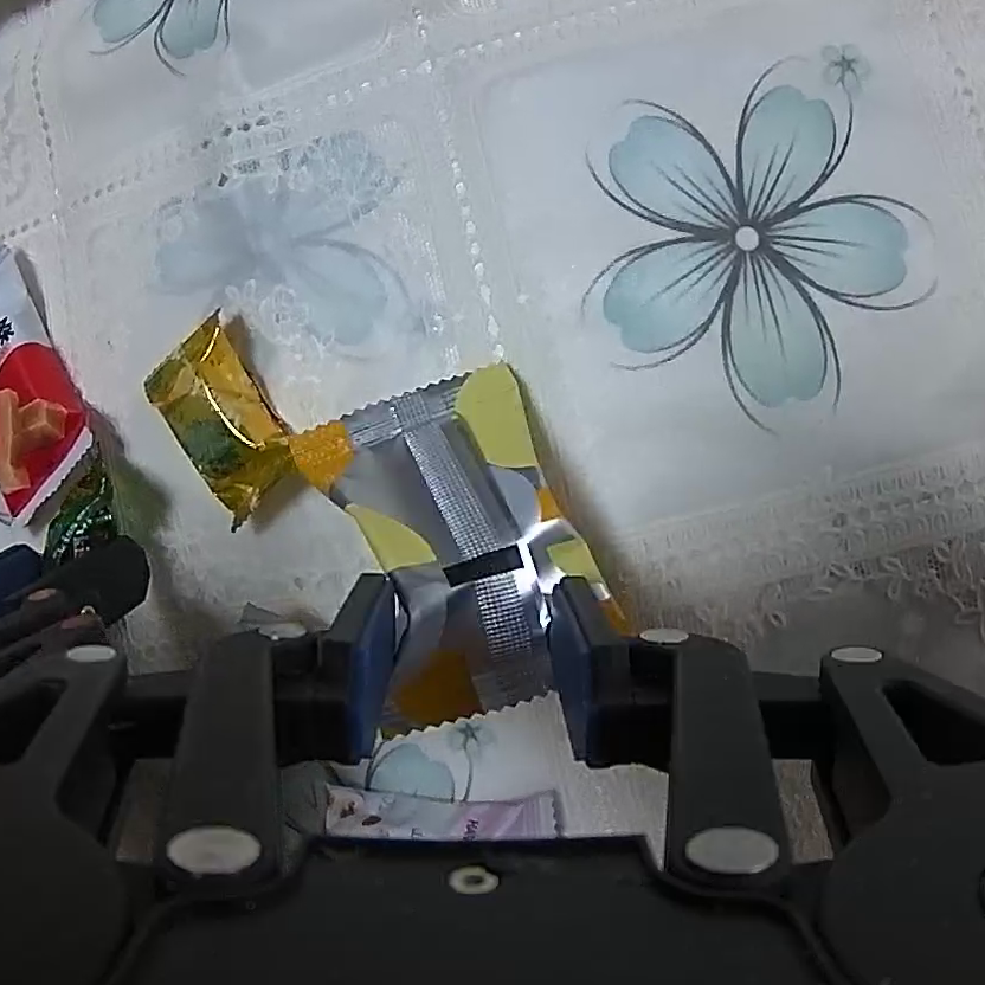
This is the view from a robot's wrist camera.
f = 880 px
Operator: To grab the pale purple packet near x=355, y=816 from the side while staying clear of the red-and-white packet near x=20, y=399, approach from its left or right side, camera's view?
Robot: Right
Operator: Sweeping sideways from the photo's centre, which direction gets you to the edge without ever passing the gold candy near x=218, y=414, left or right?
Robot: Right
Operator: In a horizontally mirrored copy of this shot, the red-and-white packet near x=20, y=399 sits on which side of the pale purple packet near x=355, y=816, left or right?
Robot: Right
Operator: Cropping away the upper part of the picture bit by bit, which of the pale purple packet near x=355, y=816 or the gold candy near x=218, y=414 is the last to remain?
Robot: The pale purple packet
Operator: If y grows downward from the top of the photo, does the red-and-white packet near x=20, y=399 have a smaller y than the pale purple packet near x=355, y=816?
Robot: Yes
